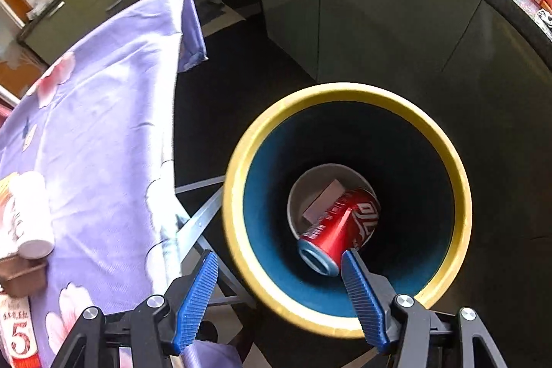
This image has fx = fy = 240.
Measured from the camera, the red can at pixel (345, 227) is 27.2 centimeters away.
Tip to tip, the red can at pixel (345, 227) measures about 12.0 centimeters.
